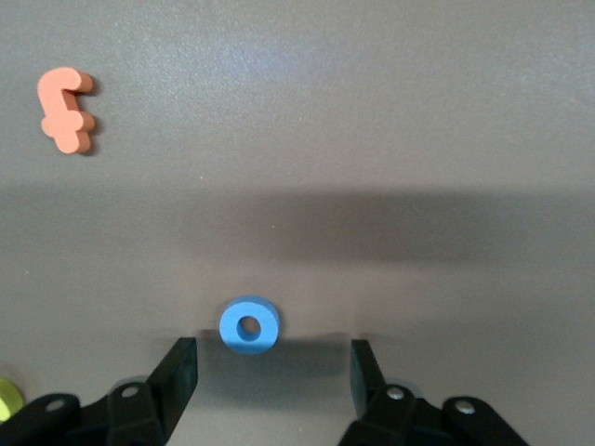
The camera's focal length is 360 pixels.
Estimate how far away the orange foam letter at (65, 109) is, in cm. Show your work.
True size ≈ 3.2 cm
Edges: (64, 67), (68, 153)
Apparent size = √((68 - 64)² + (153 - 67)²) = 86 px
Distance from the camera = focal length × true size / apparent size = 360 × 3.2 / 86 = 13.4 cm
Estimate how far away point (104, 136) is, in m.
0.144
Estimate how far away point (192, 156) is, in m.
0.144
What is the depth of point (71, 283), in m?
0.158
